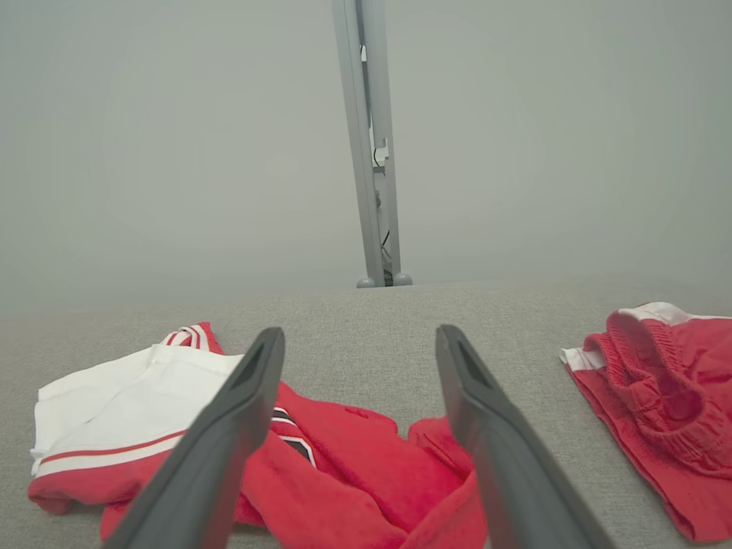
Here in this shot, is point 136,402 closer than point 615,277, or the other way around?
point 136,402

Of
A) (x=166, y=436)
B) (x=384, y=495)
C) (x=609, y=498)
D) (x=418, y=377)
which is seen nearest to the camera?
(x=384, y=495)

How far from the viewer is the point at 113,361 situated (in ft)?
1.19

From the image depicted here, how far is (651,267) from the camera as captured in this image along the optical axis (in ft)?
2.44

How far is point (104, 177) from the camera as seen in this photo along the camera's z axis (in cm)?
72.0

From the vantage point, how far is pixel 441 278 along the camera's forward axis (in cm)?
79.2

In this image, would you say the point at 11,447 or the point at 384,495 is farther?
the point at 11,447

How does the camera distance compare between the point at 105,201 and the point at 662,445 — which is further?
the point at 105,201

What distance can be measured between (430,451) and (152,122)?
0.73 meters

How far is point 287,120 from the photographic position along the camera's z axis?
66.9 centimetres

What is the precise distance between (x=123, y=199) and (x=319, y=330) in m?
0.59

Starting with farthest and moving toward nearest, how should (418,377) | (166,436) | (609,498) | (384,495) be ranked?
(418,377) → (166,436) → (609,498) → (384,495)

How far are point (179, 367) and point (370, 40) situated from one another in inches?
22.57

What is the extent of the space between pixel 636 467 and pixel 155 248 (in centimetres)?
84.4

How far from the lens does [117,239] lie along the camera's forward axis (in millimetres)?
774

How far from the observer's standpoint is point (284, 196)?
72.5 cm

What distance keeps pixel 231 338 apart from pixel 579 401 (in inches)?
12.58

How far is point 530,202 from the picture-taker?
709 millimetres

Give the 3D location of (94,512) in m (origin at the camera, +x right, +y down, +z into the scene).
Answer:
(-0.175, 0.152, 0.220)

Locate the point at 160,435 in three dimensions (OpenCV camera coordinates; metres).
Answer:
(-0.130, 0.102, 0.225)

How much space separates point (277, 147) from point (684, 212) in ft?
2.45

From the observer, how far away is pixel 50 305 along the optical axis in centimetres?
84.7

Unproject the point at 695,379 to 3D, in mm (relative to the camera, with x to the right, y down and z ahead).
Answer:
(212, 67, 238)
